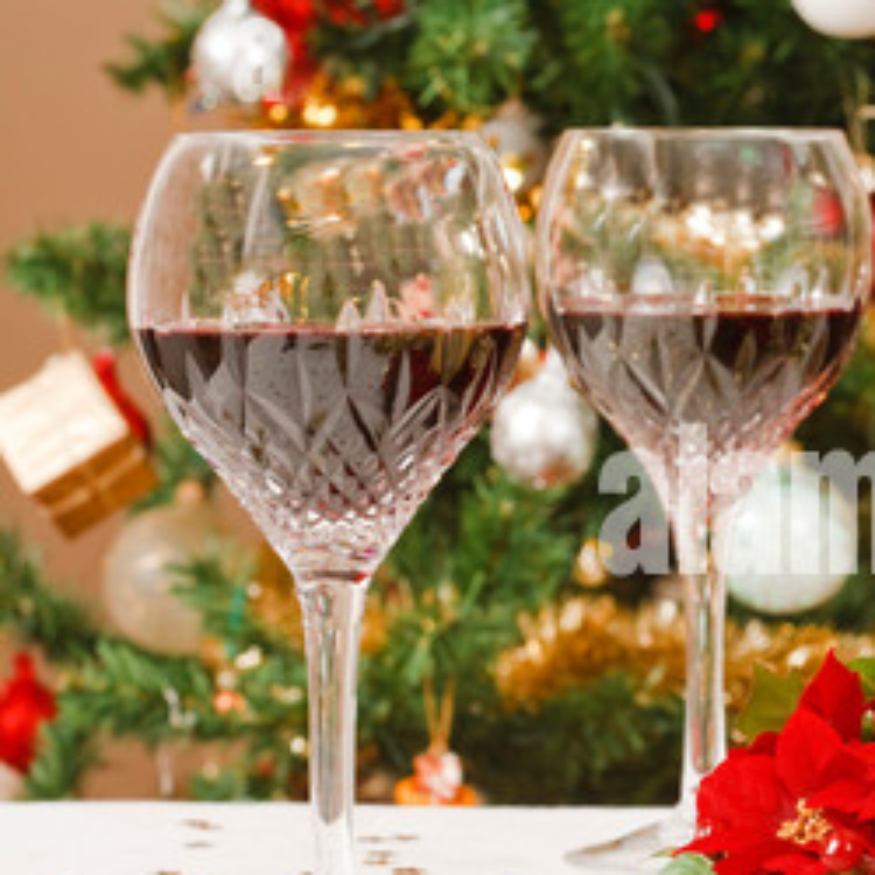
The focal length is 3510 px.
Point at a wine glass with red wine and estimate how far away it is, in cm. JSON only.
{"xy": [330, 421], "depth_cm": 81.8}
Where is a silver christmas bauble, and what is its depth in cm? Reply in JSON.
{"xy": [792, 540], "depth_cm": 151.1}
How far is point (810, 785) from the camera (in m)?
0.78
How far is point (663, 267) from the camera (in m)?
0.94
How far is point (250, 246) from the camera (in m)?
0.81
